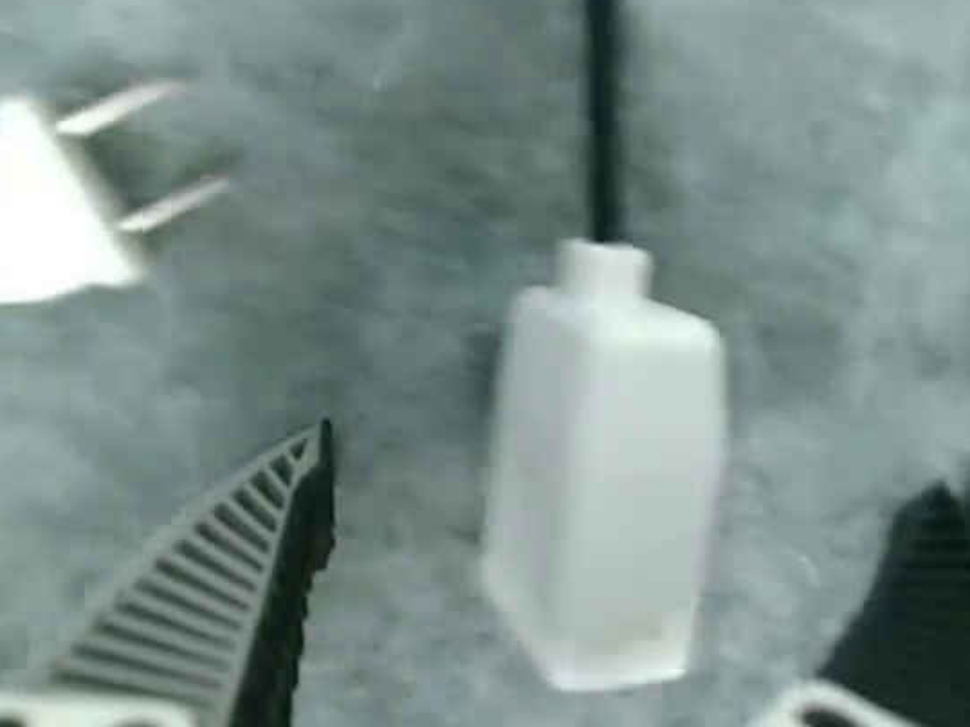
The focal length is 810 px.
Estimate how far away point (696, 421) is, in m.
0.102
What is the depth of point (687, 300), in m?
0.131
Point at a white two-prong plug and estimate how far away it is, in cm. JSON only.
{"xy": [11, 219], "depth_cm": 10.5}
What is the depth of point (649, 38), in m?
0.121
